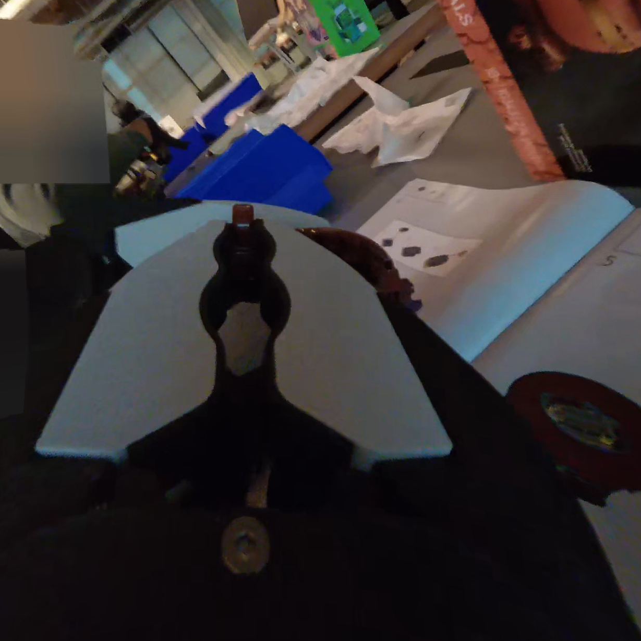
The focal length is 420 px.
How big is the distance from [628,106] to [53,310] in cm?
27.2

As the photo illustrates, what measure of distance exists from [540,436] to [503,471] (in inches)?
5.38

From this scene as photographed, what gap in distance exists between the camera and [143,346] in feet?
0.254

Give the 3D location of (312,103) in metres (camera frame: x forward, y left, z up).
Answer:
(0.690, 0.015, 0.381)

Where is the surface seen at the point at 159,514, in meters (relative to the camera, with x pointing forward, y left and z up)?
(0.054, 0.021, -0.024)

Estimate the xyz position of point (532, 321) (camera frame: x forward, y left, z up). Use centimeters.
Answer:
(22.7, -9.9, 0.2)

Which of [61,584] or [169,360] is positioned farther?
[169,360]

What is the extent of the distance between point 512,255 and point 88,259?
0.216 m

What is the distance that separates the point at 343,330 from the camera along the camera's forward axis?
0.087m

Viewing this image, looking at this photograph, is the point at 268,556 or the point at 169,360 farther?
the point at 169,360

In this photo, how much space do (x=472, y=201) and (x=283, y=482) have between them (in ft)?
0.764

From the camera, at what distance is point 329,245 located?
0.519 feet

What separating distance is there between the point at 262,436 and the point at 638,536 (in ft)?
0.530

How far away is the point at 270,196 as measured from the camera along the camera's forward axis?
1.427 ft

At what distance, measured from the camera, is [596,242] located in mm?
236

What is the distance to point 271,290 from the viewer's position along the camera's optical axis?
0.098 m

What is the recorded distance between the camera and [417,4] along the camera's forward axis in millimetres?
4666

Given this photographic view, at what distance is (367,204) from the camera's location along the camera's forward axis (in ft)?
1.387

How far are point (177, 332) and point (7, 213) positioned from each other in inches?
18.24

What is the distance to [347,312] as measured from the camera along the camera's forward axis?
9.2 cm
